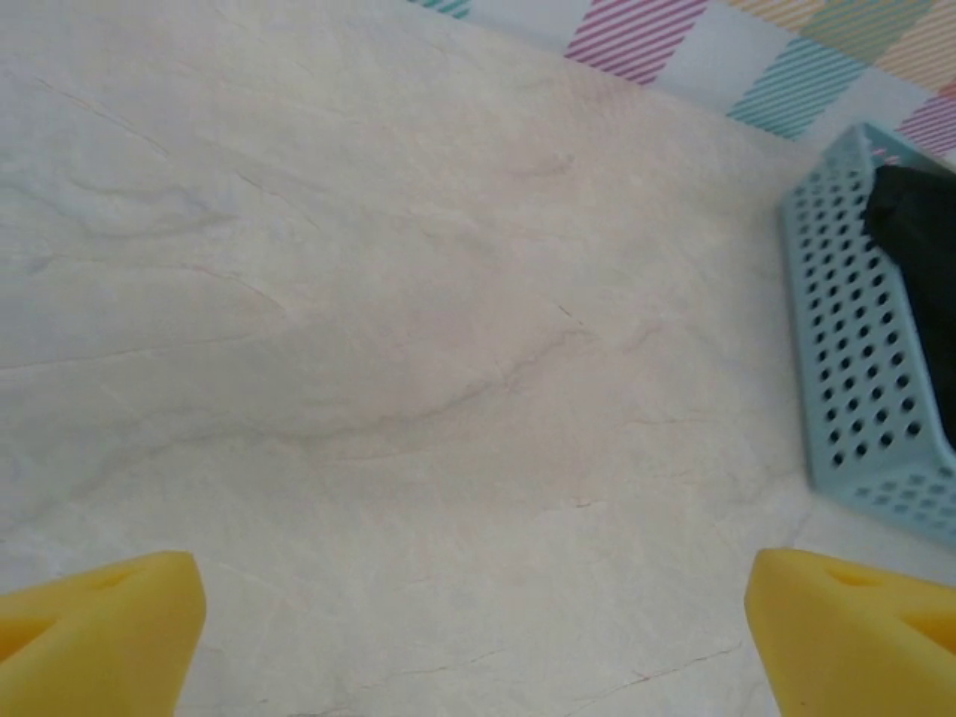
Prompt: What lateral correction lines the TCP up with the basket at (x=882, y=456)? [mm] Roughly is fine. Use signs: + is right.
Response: 223

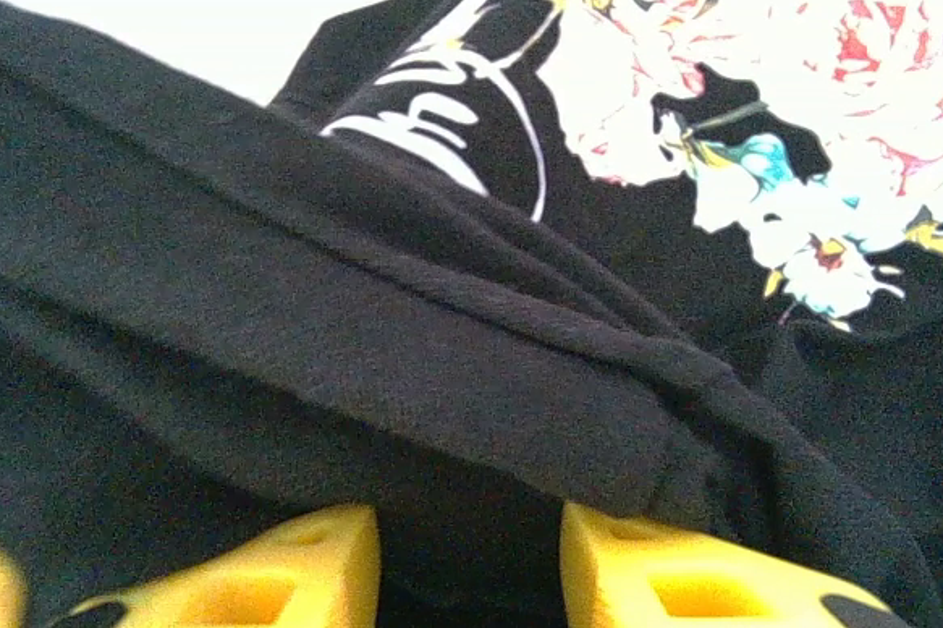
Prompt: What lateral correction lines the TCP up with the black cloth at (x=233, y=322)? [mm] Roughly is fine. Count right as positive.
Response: -26

